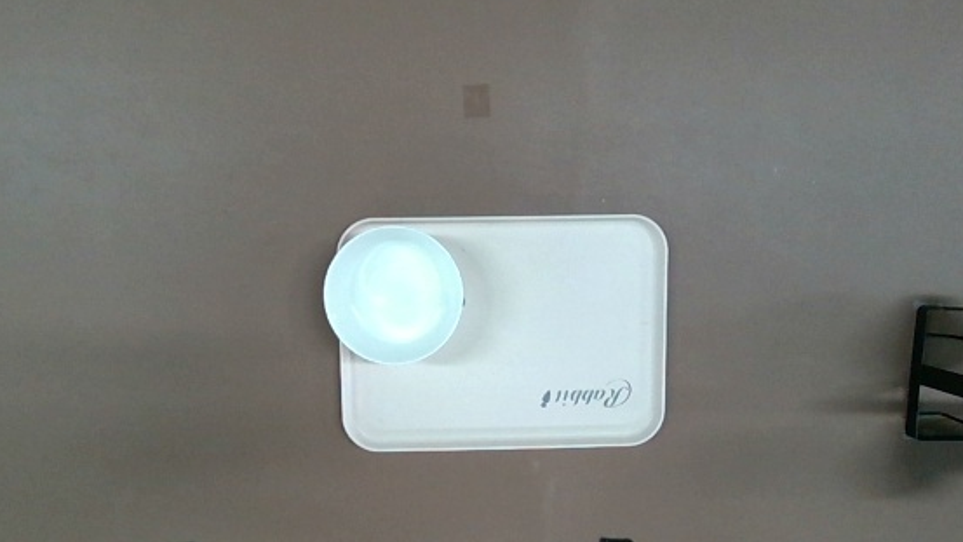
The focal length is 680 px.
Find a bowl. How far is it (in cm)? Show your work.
Position in the image: (394, 281)
Endpoints: (324, 295), (462, 295)
Size in pixels = 462 - 324 = 138 px
Real size ≈ 11.9 cm
Depth = focal length · real size / size in pixels = 680 · 11.9 / 138 = 58.6 cm
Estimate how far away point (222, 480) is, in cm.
64.6
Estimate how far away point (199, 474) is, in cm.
64.6
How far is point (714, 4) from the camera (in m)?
0.610
